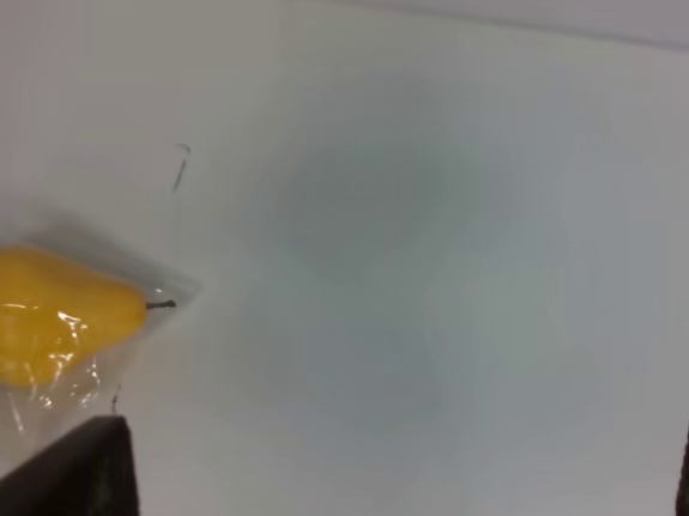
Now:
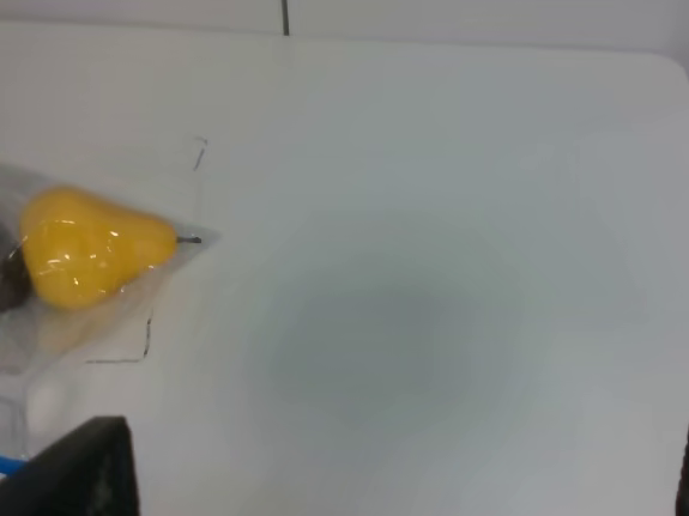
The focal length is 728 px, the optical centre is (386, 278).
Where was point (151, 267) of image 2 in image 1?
[115, 343]
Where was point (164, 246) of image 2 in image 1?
[130, 318]
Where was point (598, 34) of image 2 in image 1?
[659, 32]
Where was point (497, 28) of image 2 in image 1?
[541, 14]
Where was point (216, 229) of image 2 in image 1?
[197, 276]
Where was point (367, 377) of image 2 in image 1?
[353, 494]
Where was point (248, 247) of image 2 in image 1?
[230, 307]
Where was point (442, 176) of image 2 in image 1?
[458, 221]
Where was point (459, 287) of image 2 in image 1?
[464, 379]
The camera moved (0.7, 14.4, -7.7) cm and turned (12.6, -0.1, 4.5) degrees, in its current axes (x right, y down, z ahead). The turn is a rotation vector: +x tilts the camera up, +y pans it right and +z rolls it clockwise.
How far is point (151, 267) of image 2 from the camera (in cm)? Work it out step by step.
Match in image 1: (115, 343)
Lens distortion: small
Corrected for the turn = (115, 343) rotated by (-12.6, 0.1, -4.5) degrees = (116, 533)
Parallax in y = 533 - 267 = 266 px
Pixels from centre = 533 - 278 = 255 px
Depth = (focal length · move down - pixels from centre · move ahead) / parallax = (728 · 14.4 - 255 · (-7.7)) / 266 = (10483.2 - (-1963.5)) / 266 = 12446.7 / 266 = 46.8 cm
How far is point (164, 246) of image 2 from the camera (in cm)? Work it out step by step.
Match in image 1: (130, 318)
Lens distortion: small
Corrected for the turn = (130, 318) rotated by (-12.6, 0.1, -4.5) degrees = (132, 504)
Parallax in y = 504 - 246 = 258 px
Pixels from centre = 504 - 278 = 226 px
Depth = (focal length · move down - pixels from centre · move ahead) / parallax = (728 · 14.4 - 226 · (-7.7)) / 258 = (10483.2 - (-1740.2)) / 258 = 12223.4 / 258 = 47.4 cm
